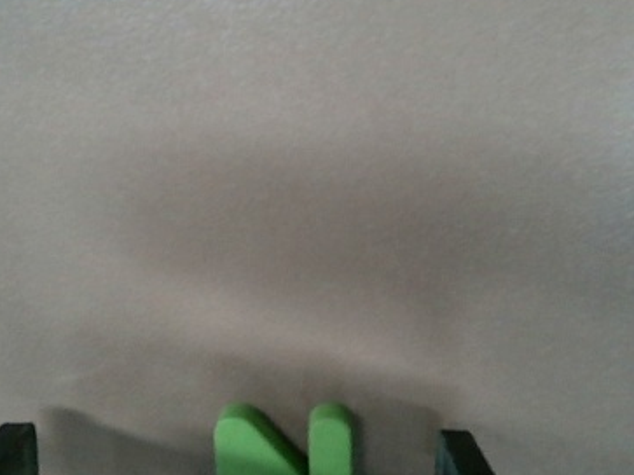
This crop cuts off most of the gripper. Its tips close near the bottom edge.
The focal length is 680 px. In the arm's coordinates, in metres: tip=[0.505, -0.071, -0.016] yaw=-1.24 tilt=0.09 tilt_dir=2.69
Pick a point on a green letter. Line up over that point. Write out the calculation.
Green letter: pixel (261, 460)
Going straight down, the gripper lands at: (237, 460)
Error right in the image ≈ 0.007 m
Error up in the image ≈ 0.009 m
Image right, in the arm's axes = (cos(yaw), sin(yaw)) = (cos(-1.24), sin(-1.24)) = (0.325, -0.946)
Image up, in the arm's axes = (-sin(yaw), cos(yaw)) = (0.946, 0.325)
Move = error right · image right + error up · image up = 0.007 · (0.325, -0.946) + 0.009 · (0.946, 0.325) = (0.011, -0.004) m
Target = tip + move = (0.505, -0.071) + (0.011, -0.004) = (0.516, -0.075) m
Distance to move = √(0.011² + (-0.004)²) = 0.012 m
Lined up already (within 0.02 m)? 0.012 < 0.02, so yes
